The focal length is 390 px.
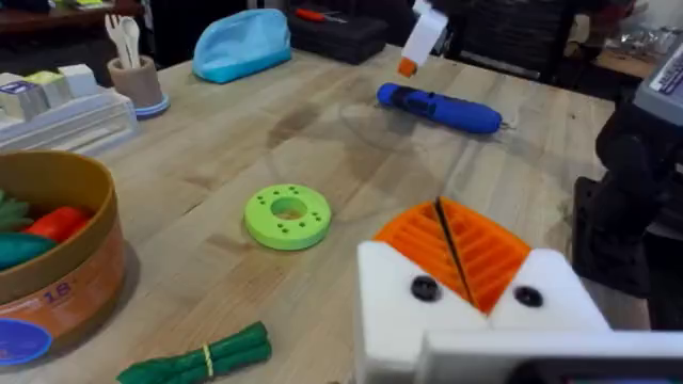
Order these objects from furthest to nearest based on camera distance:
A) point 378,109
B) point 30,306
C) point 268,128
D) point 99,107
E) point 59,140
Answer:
1. point 378,109
2. point 268,128
3. point 99,107
4. point 59,140
5. point 30,306

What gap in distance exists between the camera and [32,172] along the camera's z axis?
1.017ft

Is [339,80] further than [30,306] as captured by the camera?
Yes

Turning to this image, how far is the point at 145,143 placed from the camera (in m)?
0.506

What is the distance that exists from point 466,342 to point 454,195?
0.427m

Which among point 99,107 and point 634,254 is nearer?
point 634,254

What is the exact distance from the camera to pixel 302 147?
54.0 cm

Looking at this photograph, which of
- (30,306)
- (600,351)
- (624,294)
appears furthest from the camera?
(624,294)

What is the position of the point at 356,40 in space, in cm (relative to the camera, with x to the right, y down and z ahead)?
(3.7, -31.5, 78.6)

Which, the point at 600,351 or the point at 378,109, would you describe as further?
the point at 378,109

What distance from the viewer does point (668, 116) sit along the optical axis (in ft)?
1.076

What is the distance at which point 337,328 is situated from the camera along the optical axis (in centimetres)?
32.1

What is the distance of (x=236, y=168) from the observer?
1.587ft

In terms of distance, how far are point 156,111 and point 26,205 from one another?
0.911 ft

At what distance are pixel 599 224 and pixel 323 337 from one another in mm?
329

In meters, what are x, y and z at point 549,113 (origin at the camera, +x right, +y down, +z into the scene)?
(0.392, -0.153, 0.723)

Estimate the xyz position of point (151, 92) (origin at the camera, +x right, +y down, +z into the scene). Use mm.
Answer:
(-264, -146, 547)

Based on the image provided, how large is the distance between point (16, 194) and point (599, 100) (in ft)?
3.155

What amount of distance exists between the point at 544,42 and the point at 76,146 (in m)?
1.638

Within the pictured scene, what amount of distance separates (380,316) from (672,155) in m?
0.383

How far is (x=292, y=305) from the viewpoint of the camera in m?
0.333

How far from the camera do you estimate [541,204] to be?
492mm

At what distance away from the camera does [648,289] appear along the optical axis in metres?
0.382
